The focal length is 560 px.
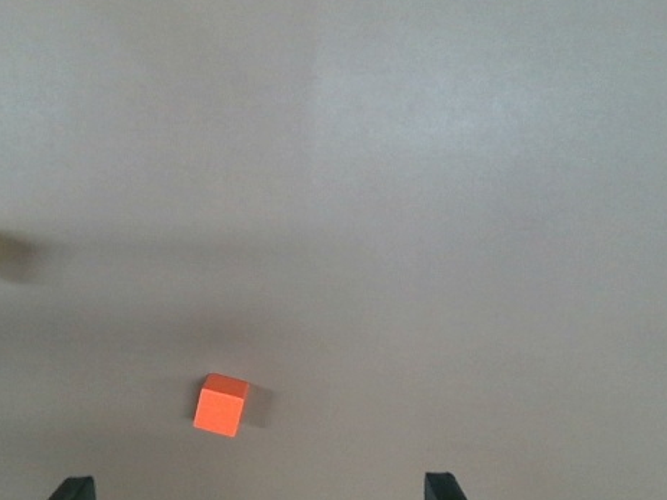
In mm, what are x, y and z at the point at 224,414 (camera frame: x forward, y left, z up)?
(616, 124, -186)

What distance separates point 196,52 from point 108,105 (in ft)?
0.375

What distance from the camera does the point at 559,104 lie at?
2.028 ft

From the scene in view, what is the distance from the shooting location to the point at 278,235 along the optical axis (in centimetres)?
63.6

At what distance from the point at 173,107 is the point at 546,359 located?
51.4cm

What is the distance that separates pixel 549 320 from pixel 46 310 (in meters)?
0.593

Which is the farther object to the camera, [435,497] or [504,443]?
[504,443]

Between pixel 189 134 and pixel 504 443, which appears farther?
pixel 504 443

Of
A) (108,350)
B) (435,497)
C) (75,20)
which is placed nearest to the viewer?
(435,497)

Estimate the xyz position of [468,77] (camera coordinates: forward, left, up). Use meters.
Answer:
(0.612, -0.143, 0.183)

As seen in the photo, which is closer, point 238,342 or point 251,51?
point 251,51

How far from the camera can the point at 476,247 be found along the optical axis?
0.641 meters

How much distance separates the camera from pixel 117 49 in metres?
0.602

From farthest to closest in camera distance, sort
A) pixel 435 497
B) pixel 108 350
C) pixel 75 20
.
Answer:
pixel 108 350 → pixel 75 20 → pixel 435 497

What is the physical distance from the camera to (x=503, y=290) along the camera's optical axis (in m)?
0.648

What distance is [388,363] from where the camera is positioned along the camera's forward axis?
2.165 feet

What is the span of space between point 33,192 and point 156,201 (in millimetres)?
144

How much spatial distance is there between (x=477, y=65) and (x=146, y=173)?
14.93 inches

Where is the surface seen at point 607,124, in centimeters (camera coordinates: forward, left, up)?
(62.2, -29.2, 13.4)

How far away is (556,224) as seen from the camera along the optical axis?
0.638 metres

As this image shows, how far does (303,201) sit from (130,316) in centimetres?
24.7

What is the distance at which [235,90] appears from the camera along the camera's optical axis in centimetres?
61.1

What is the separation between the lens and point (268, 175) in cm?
62.5
